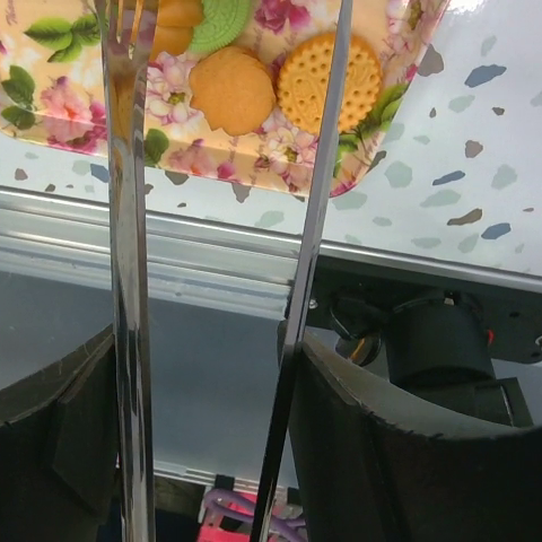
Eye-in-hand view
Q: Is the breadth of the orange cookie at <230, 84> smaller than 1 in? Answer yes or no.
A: no
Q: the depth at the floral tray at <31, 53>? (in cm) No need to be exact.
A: 23 cm
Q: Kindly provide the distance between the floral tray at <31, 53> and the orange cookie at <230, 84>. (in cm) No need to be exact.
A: 11 cm
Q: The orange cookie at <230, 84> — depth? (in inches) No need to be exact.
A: 8 in
